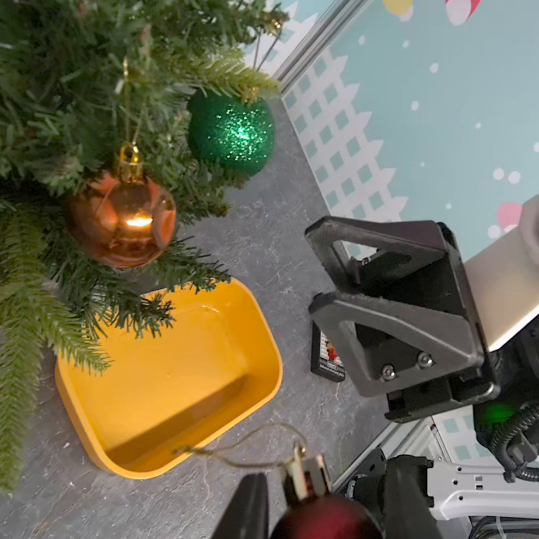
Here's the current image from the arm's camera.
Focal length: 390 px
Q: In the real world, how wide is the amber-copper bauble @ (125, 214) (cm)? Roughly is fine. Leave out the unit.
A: 5
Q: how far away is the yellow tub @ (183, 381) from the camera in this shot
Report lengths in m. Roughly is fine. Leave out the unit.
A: 0.49
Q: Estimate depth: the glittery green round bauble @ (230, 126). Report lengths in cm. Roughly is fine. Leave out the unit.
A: 23
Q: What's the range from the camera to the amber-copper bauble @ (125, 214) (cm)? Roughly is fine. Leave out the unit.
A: 17
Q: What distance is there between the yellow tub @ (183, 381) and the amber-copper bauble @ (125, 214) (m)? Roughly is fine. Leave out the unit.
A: 0.36
